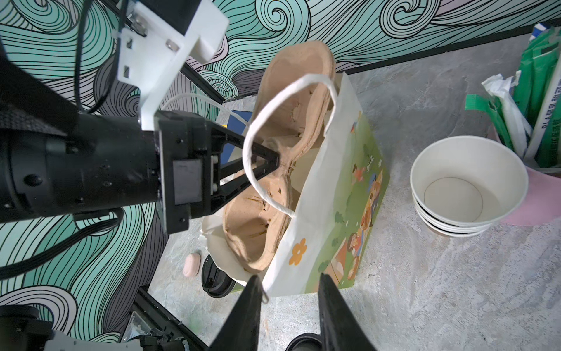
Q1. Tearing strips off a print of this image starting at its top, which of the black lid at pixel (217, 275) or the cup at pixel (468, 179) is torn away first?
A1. The cup.

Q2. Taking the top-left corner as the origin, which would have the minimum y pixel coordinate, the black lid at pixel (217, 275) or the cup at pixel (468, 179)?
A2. The cup.

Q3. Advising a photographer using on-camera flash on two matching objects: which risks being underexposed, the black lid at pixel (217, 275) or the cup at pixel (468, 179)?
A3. The black lid.

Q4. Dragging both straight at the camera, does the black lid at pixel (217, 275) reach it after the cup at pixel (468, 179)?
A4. Yes.

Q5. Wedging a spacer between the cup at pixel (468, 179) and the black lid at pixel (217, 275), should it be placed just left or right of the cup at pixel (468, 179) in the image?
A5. Left.

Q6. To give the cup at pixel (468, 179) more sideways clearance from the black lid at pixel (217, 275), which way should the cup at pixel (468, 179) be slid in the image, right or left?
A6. Right.

